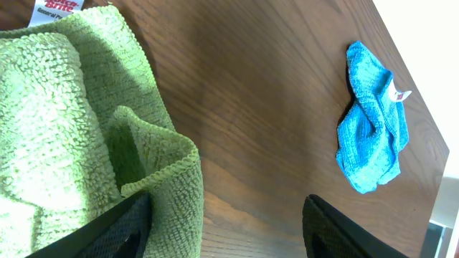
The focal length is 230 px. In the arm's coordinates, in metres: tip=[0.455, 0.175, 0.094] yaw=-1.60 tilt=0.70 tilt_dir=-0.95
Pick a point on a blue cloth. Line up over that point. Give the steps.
Blue cloth: at (373, 122)
Where the gripper would land: (152, 169)
Offset right in the picture: about 0.255 m
Offset up in the picture: about 0.038 m
Picture right, in the arm's axes = (cos(yaw), sin(yaw)) = (cos(-1.60), sin(-1.60)) = (-0.029, -1.000)
Picture up, in the arm's axes = (-sin(yaw), cos(yaw)) = (1.000, -0.029)
Move = offset right * picture right + offset up * picture up = 0.255 * (-0.029, -1.000) + 0.038 * (1.000, -0.029) = (0.031, -0.256) m
Goal = tip + move = (0.455, 0.175) + (0.031, -0.256) = (0.486, -0.081) m
Length of the move = sqrt(0.031^2 + (-0.256)^2) = 0.258 m
Lined up before moving (within 0.02 m)? 0.258 >= 0.02, so no
